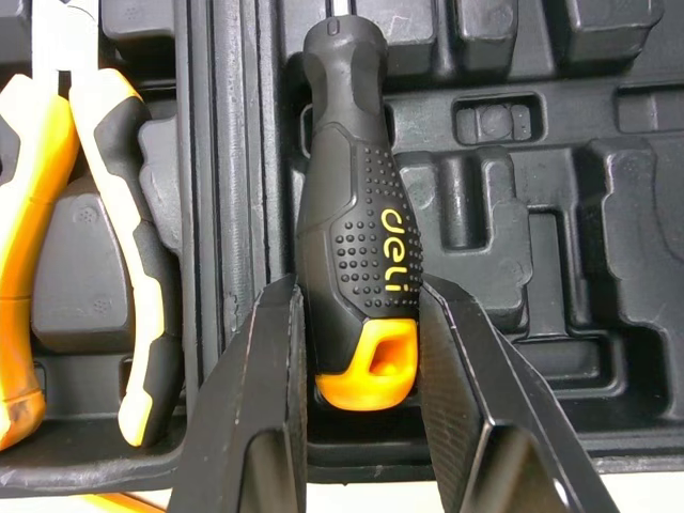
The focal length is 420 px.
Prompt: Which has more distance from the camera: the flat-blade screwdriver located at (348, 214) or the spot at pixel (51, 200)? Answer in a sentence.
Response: Of the spot at pixel (51, 200) and the flat-blade screwdriver located at (348, 214), the camera is farther from the spot at pixel (51, 200).

